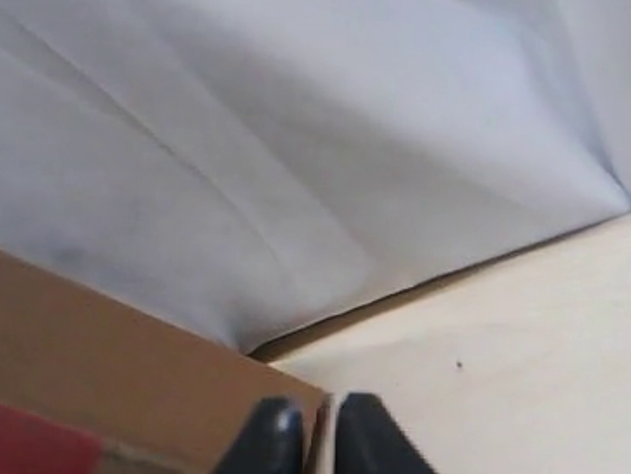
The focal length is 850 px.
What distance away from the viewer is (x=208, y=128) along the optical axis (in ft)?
0.825

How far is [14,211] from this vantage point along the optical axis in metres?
0.315

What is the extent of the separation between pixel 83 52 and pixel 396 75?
8.5 centimetres

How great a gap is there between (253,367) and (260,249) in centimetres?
4.2

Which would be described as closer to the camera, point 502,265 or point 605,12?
point 605,12

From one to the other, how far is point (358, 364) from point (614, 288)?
11.3cm

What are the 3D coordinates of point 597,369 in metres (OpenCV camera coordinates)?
(0.074, 0.035, 0.228)

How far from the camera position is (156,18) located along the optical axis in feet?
0.706

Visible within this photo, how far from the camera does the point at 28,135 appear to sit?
0.276 m

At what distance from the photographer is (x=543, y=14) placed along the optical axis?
0.195m

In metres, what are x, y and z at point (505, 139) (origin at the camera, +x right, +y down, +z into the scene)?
(0.051, -0.026, 0.233)

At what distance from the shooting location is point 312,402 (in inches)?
12.80

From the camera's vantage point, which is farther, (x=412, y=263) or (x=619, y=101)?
(x=412, y=263)

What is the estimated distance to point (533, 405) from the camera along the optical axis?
0.788 ft

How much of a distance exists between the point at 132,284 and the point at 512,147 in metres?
0.174

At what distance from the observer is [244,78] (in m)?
0.229

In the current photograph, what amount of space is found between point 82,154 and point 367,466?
21.0 cm

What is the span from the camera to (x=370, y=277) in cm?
30.7

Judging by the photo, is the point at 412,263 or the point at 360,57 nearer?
the point at 360,57

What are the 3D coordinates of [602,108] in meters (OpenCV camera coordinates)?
(0.070, -0.031, 0.212)
